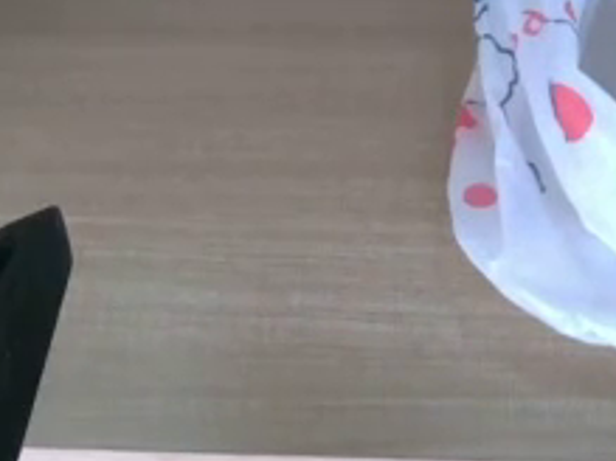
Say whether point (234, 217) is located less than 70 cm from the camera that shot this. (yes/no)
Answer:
Yes
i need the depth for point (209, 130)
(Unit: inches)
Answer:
Looks like 20.3 in.
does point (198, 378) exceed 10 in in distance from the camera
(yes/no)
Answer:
Yes
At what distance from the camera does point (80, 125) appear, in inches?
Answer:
Depth: 20.4 in.
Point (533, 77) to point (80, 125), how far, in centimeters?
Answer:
About 24.6 cm, straight-line.
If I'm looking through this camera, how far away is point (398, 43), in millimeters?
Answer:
553 mm or so.
